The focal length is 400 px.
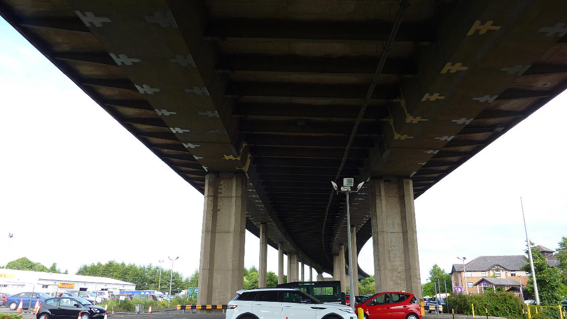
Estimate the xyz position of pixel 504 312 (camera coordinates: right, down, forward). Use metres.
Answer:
(16.59, 11.45, 29.90)

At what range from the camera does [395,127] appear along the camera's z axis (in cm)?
1986

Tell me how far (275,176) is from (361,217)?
20.5m

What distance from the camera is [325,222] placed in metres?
50.4

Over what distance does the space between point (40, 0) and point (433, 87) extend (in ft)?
44.1

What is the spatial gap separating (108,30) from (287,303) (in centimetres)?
996

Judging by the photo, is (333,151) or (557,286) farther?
(557,286)

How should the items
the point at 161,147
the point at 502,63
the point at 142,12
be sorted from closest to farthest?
1. the point at 142,12
2. the point at 502,63
3. the point at 161,147

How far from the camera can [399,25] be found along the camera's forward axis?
38.8 ft

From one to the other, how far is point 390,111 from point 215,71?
9.41 metres

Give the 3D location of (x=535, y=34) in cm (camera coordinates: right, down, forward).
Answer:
(733, -364, 1162)

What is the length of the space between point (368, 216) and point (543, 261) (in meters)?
18.4

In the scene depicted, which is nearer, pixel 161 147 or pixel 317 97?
pixel 317 97

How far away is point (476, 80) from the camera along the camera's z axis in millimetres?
14489

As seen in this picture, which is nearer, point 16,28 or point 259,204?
point 16,28

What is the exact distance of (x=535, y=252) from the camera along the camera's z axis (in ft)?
138

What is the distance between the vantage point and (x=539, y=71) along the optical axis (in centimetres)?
1547

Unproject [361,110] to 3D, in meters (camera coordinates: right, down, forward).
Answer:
(3.56, -2.23, 18.27)

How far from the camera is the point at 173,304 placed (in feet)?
167

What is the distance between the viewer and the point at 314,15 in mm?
13250

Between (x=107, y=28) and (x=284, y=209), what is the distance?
121 feet

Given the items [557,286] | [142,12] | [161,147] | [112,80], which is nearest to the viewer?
[142,12]

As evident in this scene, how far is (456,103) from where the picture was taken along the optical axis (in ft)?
54.0
